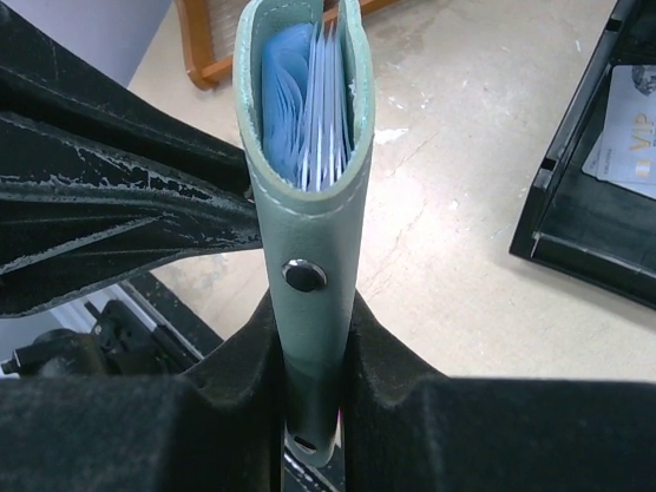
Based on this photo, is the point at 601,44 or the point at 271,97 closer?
the point at 271,97

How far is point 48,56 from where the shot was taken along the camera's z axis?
0.09 metres

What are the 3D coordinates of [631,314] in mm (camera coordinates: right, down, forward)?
(213, 48, 325)

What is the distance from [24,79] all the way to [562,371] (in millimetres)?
363

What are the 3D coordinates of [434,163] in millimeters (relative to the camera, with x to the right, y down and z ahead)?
(90, -69, 392)

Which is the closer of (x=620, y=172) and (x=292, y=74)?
(x=292, y=74)

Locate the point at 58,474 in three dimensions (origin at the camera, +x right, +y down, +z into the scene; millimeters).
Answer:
(-18, 15, 30)

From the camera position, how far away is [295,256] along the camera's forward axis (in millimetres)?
71

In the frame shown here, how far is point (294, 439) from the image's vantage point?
11.1 cm

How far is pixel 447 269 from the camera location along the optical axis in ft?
1.24

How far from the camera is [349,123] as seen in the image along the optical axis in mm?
81

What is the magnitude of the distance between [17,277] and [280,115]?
87 millimetres

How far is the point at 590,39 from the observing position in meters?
0.35

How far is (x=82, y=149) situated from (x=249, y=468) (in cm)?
6.8

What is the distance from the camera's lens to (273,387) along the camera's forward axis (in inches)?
2.88

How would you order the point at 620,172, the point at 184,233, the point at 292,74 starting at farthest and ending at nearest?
the point at 620,172
the point at 184,233
the point at 292,74

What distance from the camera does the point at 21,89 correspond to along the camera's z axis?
0.08m

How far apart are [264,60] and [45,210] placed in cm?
5.7

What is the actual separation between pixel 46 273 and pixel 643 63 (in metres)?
0.39

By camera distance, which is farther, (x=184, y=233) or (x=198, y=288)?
(x=198, y=288)

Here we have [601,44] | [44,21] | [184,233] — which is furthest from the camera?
[44,21]

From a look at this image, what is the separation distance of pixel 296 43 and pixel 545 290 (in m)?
0.31

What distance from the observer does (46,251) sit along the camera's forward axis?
0.336 ft
